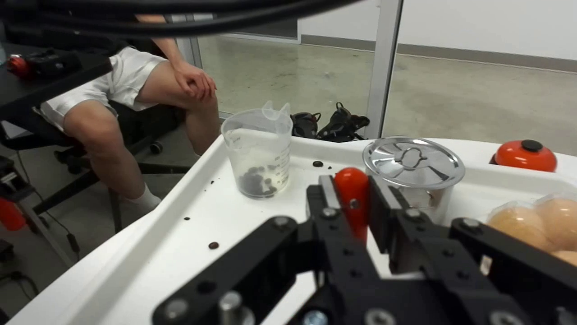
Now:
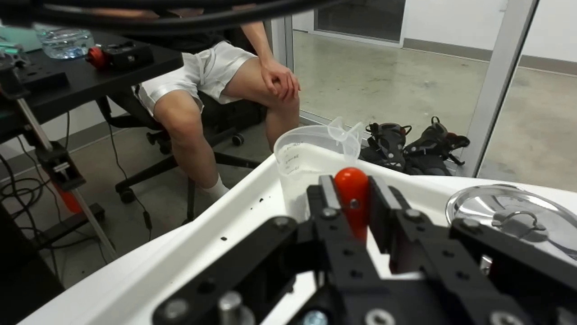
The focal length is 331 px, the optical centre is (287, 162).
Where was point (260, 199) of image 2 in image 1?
[211, 182]
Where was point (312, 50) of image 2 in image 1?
[216, 51]
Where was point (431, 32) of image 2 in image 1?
[324, 27]
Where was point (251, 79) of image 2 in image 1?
[165, 83]
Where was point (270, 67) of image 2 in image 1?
[183, 69]
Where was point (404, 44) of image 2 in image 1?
[301, 40]
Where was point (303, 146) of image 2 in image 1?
[242, 130]
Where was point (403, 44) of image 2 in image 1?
[301, 40]
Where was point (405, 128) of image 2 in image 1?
[316, 115]
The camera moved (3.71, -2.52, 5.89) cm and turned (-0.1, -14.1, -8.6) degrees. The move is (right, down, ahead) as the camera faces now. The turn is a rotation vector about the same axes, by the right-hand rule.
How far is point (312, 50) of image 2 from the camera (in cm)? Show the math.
In image 1: (216, 51)
Lens distortion: small
Without the rotation = (216, 51) rotated by (0.1, 14.1, 8.6) degrees = (315, 49)
Disparity in x = 315 − 312 = 3 px, too small to triangulate
Depth by eye ≈ 308.9 cm
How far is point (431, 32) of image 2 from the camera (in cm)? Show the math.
In image 1: (324, 27)
Lens distortion: small
Without the rotation = (324, 27) rotated by (0.1, 14.1, 8.6) degrees = (432, 31)
Disparity in x = 432 − 431 = 1 px, too small to triangulate
Depth by eye ≈ 280.5 cm
